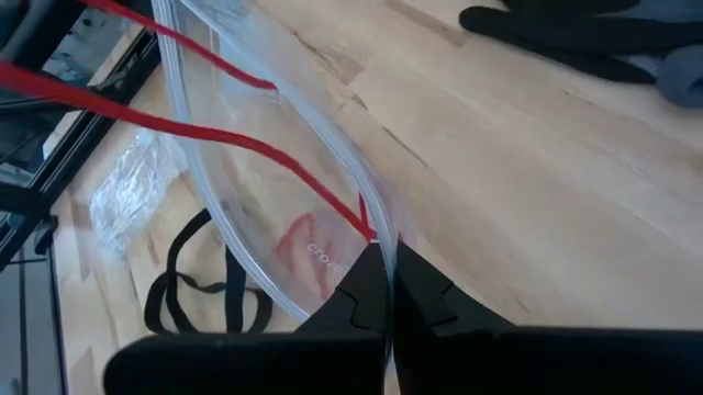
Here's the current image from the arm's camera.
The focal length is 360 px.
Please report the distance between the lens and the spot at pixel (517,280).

20.3 cm

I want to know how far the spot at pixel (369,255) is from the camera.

9.1 cm

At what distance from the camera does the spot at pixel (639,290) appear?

17.4 cm

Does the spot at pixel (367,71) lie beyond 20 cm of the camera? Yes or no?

Yes

